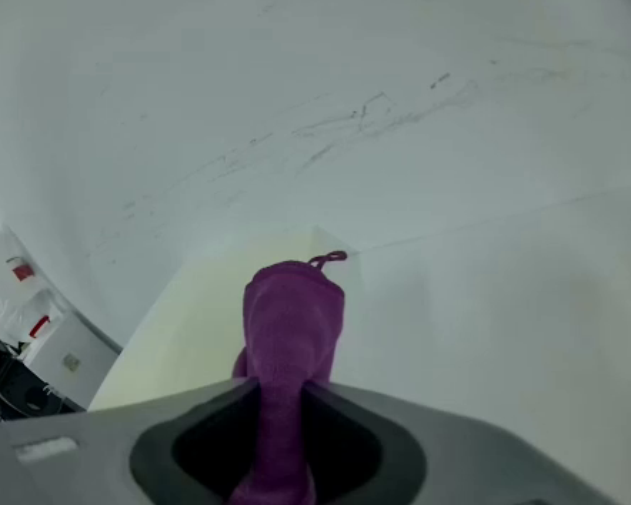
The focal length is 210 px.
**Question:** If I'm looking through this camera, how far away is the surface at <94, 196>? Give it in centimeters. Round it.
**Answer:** approx. 27 cm

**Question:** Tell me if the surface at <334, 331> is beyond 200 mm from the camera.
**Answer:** no

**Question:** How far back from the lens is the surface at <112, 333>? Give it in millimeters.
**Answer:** approx. 565 mm

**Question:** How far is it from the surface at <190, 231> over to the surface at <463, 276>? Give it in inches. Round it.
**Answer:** approx. 15 in

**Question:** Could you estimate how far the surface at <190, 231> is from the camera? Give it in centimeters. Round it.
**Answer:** approx. 30 cm

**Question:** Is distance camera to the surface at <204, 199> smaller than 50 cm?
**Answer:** yes

